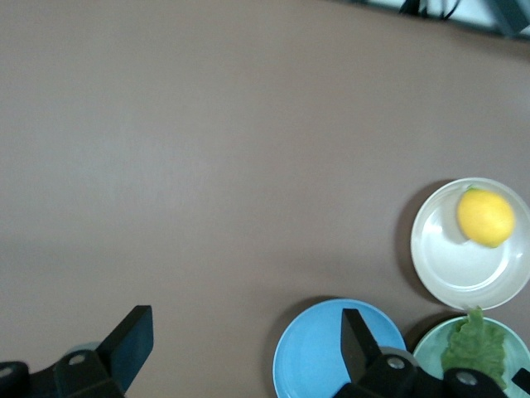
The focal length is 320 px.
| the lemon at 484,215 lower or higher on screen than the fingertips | Higher. |
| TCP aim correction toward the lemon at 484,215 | Right by 31.2 centimeters, up by 2.0 centimeters. |
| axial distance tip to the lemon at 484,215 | 28.2 centimeters. |
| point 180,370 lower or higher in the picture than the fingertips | Lower. |
